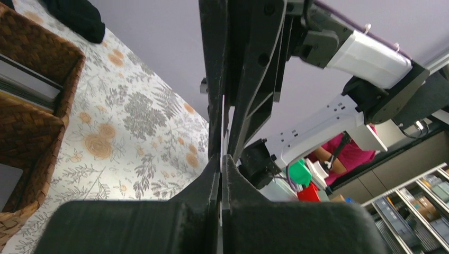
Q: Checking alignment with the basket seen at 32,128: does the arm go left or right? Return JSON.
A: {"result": "left"}
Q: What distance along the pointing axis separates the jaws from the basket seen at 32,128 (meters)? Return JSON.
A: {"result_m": 0.065}
